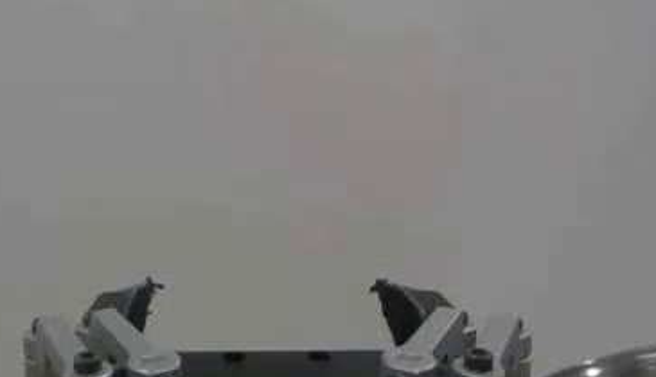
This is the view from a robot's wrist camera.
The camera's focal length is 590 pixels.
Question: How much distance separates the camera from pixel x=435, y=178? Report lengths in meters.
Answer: 0.687 m

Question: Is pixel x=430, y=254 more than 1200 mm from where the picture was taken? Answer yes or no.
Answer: no

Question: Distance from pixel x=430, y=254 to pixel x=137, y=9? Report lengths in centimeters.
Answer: 41.4 cm

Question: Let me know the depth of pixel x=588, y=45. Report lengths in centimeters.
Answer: 70.9 cm

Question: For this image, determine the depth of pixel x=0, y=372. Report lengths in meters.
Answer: 0.584 m

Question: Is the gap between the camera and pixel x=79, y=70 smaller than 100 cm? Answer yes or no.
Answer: yes

